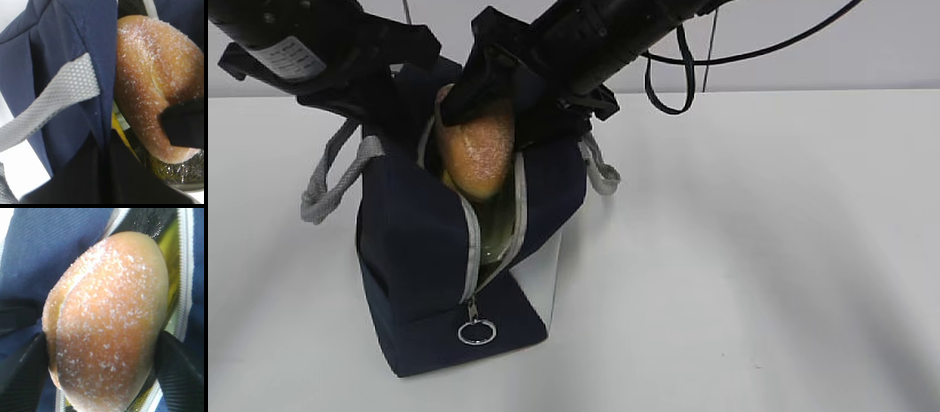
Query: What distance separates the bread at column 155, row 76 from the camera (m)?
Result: 0.113 m.
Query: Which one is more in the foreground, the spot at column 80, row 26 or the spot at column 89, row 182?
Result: The spot at column 89, row 182 is in front.
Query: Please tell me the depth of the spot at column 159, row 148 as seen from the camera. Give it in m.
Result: About 0.121 m.
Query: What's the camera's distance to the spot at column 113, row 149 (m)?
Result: Estimated at 0.094 m.
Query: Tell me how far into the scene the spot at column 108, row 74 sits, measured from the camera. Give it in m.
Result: The depth is 0.095 m.
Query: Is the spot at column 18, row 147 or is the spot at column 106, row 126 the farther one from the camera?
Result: That's the spot at column 18, row 147.
